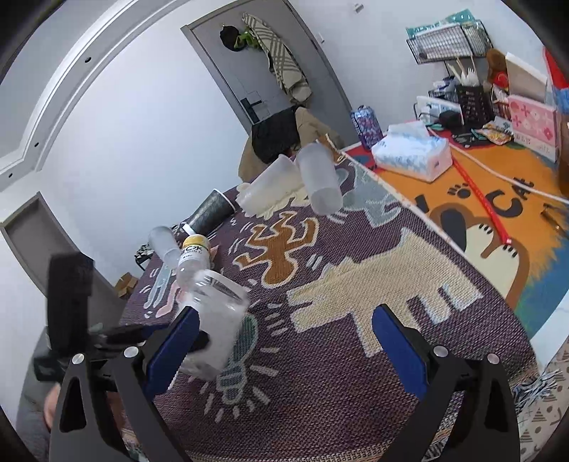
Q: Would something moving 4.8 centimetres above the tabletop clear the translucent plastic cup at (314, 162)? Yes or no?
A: no
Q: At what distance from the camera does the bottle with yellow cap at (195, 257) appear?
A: 36.8 centimetres
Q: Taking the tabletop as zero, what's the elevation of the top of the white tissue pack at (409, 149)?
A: 7.7 centimetres
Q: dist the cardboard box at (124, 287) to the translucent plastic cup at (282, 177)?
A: 284.5 centimetres
